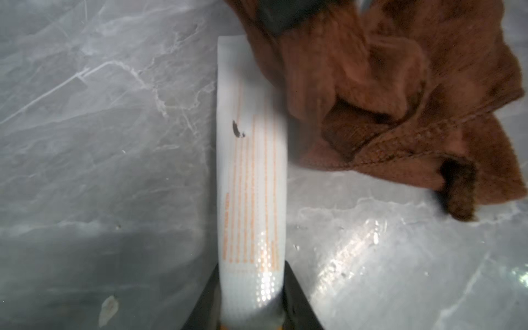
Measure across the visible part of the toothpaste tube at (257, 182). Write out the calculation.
Physical size ≈ 3.5 cm
Edge pixels: (216, 182), (286, 182)
Apparent size = 286 − 216 = 70 px
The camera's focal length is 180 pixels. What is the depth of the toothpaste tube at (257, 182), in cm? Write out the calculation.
Depth = focal length × physical size / apparent size = 180 × 3.5 / 70 = 9.0 cm
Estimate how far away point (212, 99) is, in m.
0.12
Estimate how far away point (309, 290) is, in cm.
9.4
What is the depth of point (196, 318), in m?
0.06
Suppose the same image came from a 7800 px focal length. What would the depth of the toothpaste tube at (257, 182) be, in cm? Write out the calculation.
Depth = focal length × physical size / apparent size = 7800 × 3.5 / 70 = 390.0 cm
